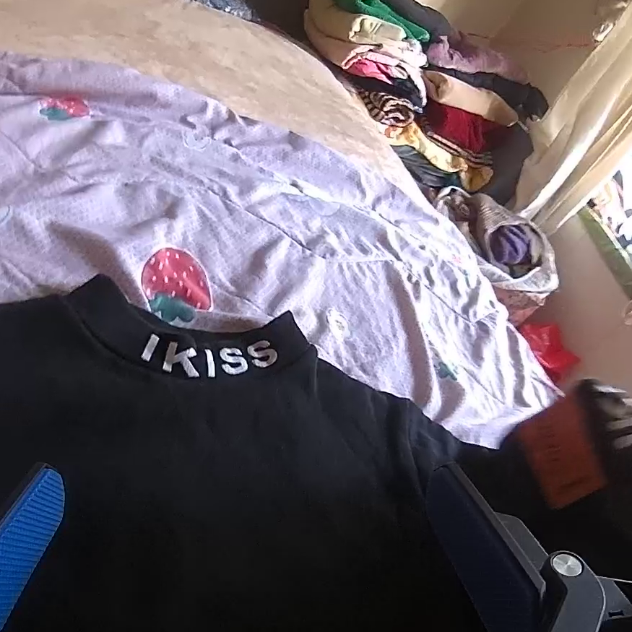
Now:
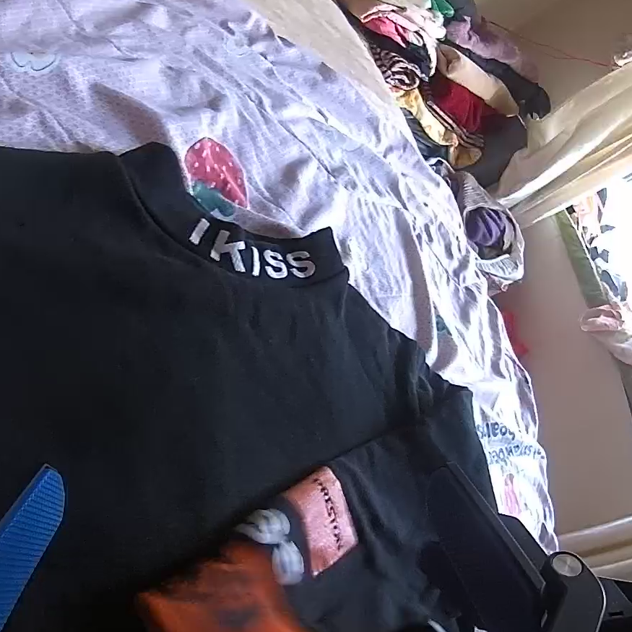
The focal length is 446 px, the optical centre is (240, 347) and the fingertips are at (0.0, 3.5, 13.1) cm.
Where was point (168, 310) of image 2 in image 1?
[121, 428]
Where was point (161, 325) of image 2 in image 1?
[116, 442]
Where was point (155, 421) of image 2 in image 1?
[116, 524]
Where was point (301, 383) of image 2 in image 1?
[268, 469]
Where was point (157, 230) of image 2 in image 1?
[109, 355]
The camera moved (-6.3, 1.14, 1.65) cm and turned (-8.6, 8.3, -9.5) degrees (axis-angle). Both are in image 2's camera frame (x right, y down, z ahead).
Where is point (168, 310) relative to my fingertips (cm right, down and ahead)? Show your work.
In image 1: (121, 428)
Lens distortion: small
Corrected for the turn = (121, 428) rotated by (8.6, -8.3, 9.5) degrees = (44, 336)
Shift in x = 44 - 168 = -124 px
Pixels from centre = 44 - 240 = -196 px
Depth = (focal length * move right - pixels from centre * move ahead) / shift = (446 * (-6.3) - (-196) * 1.65) / (-124) = (-2809.8 - (-323.4)) / (-124) = -2486.4 / (-124) = 20.1 cm
Right of the camera = (x - centre x) * depth / focal length = (168 - 240) * 20.1 / 446 = -3.2 cm
Down from the camera = (y - centre y) * depth / focal length = (310 - 347) * 20.1 / 446 = -1.7 cm
Offset = (right, down, depth) - fingertips = (-3.2, -1.7, 20.1) - (0.0, 3.5, 13.1) = (-3.2, -5.2, 7.0) cm
Between the fingers? no
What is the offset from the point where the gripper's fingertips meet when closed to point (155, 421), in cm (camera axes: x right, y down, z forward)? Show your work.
In image 1: (116, 524)
Lens distortion: too large to triangulate
Depth by eye: about 16.7 cm
Right of the camera = (x - centre x) * depth / focal length = (155 - 240) * 16.7 / 446 = -3.2 cm
Down from the camera = (y - centre y) * depth / focal length = (421 - 347) * 16.7 / 446 = 2.8 cm
Offset = (right, down, depth) - fingertips = (-3.2, 2.8, 16.7) - (0.0, 3.5, 13.1) = (-3.2, -0.7, 3.6) cm
Between the fingers? no
